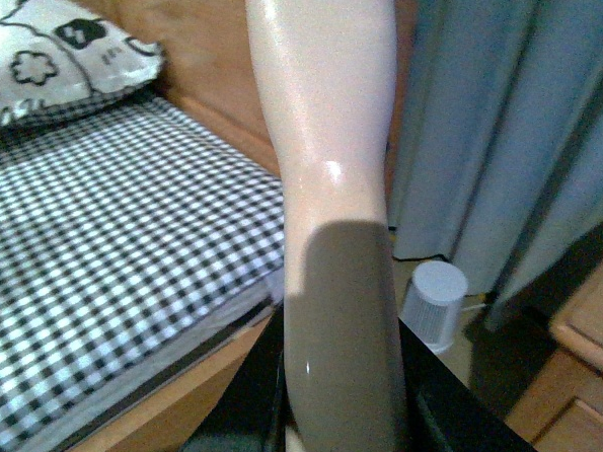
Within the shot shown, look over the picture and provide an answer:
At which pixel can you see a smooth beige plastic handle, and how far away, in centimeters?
[322, 100], 8.8 centimeters

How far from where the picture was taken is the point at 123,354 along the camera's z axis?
432 mm

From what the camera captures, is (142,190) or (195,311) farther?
(142,190)

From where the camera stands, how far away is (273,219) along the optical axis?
566mm

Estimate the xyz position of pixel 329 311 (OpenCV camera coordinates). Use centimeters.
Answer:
(0.5, 1.6, 7.4)

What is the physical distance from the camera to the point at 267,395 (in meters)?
0.068

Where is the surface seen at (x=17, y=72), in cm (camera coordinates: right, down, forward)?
(-49.4, -26.8, 69.3)

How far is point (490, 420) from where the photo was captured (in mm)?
64

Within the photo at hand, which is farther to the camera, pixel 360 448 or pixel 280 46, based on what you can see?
pixel 280 46

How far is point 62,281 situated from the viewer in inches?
19.52

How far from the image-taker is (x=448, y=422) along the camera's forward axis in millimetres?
63

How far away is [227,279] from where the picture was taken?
1.621ft

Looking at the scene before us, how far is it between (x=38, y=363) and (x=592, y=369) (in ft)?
1.828

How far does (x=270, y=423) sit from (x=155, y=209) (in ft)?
1.884

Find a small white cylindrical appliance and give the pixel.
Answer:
(436, 299)

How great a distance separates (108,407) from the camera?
0.404 meters

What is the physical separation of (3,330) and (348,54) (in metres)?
0.520

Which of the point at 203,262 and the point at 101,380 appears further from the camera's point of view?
the point at 203,262

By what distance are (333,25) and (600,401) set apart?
1.546ft
